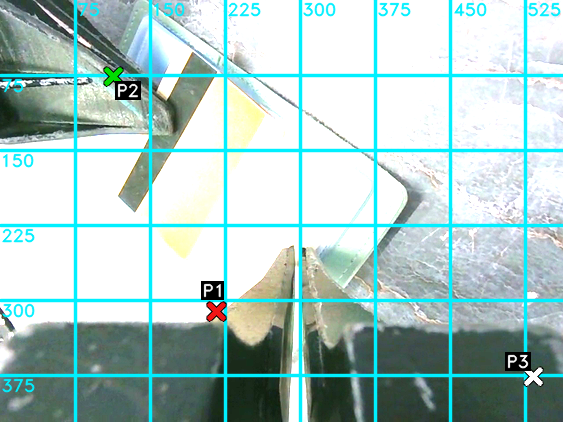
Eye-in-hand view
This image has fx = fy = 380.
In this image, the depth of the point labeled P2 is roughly 15 centimeters.
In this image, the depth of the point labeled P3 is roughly 3 centimeters.
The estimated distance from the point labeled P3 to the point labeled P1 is 17 centimeters.
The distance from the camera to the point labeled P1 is 18 centimeters.
